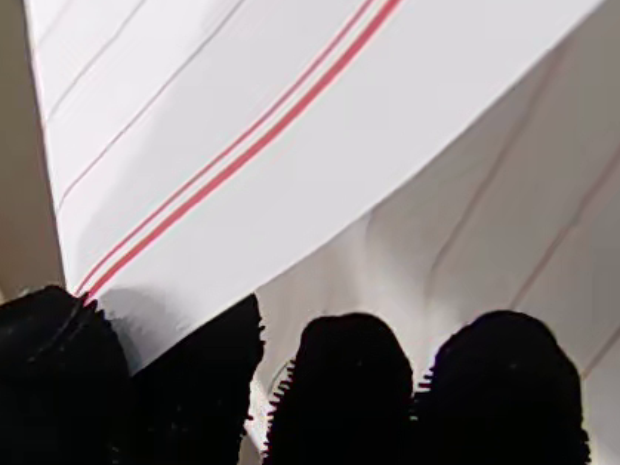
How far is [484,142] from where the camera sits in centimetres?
14.5

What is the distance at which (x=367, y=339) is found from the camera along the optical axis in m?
0.112

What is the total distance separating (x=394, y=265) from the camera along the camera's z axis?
0.571 feet

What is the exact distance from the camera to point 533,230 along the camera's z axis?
143mm

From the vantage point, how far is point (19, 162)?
354 mm
